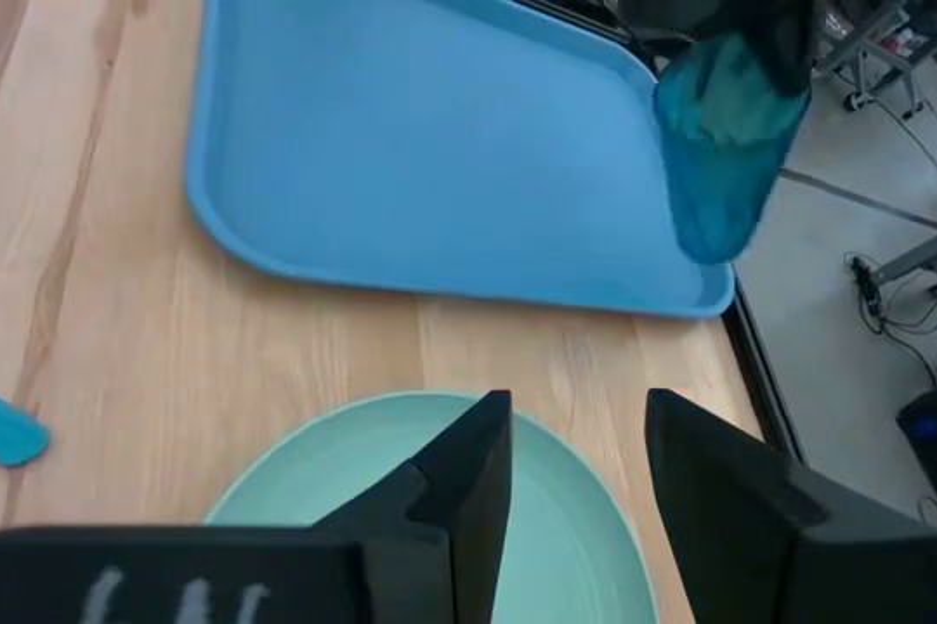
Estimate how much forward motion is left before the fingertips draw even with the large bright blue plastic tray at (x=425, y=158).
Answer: about 34.5 centimetres
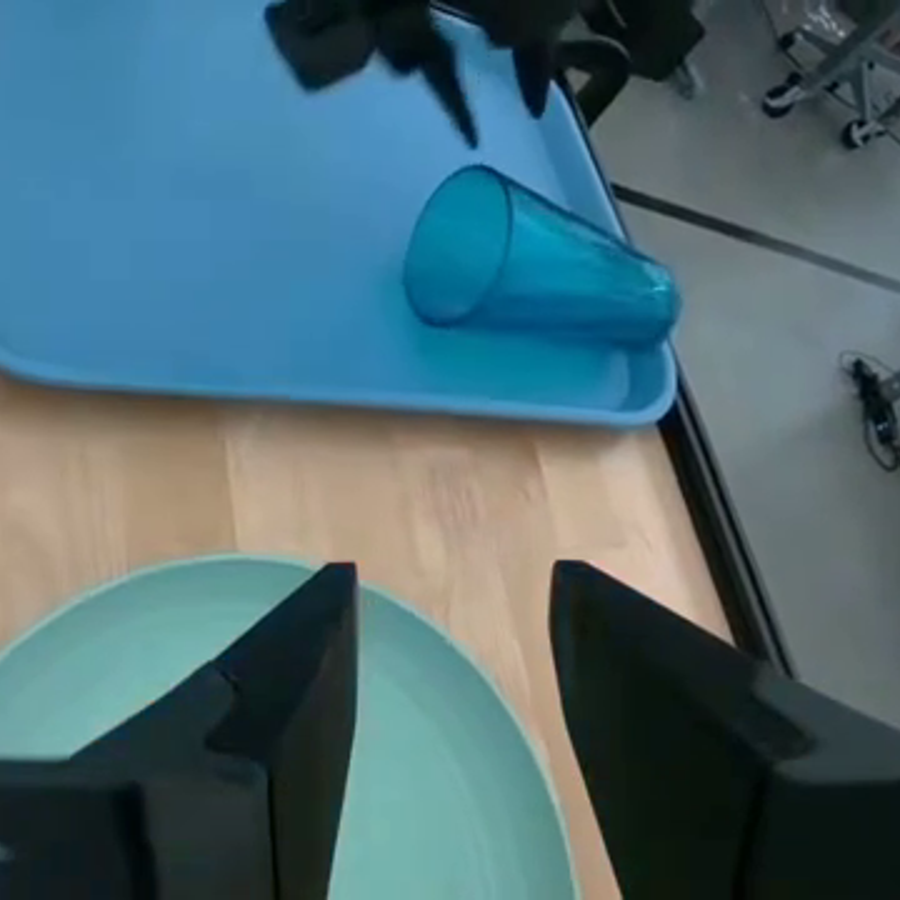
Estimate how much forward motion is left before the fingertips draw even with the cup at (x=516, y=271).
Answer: about 34.0 centimetres
